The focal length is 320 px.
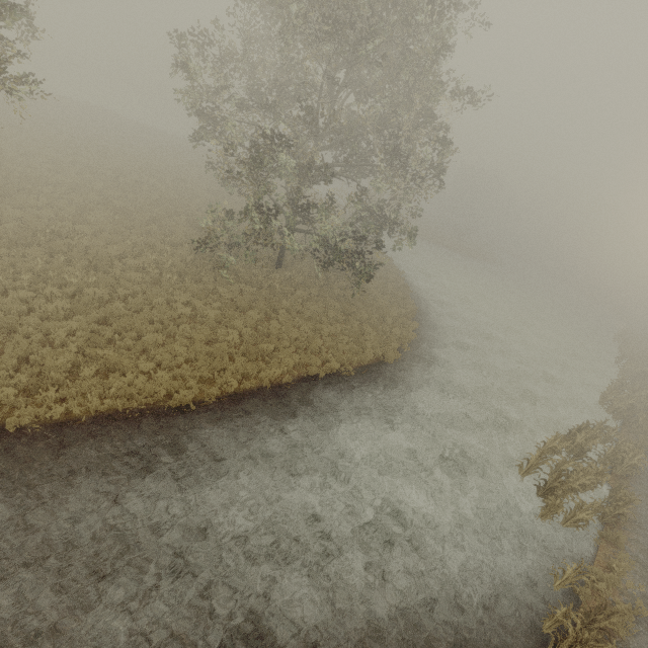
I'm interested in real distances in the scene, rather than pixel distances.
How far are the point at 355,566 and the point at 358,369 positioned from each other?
8.44 m

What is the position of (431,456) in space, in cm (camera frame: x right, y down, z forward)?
(434, 532, 1305)

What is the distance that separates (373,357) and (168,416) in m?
10.0

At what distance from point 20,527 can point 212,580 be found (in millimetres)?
4210

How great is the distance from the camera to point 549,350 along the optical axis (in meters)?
29.3

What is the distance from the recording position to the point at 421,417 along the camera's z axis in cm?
1476

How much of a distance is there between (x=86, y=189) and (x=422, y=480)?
25.7 m

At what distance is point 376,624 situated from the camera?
25.4 feet

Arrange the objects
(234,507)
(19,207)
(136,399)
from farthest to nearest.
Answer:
(19,207), (136,399), (234,507)

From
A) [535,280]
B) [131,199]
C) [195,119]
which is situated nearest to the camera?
[131,199]

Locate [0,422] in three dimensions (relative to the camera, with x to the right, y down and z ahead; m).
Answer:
(-8.27, 2.52, 8.28)

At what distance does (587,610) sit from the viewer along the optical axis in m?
9.77

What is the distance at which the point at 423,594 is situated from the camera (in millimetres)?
8656

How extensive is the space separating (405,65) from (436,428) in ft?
52.8

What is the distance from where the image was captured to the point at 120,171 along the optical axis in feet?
81.4

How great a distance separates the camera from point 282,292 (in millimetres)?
19016

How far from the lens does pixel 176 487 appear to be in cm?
862

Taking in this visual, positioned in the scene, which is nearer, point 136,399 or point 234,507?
point 234,507

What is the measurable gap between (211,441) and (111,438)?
265 centimetres

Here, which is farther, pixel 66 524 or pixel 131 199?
pixel 131 199

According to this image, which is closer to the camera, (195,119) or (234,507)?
(234,507)
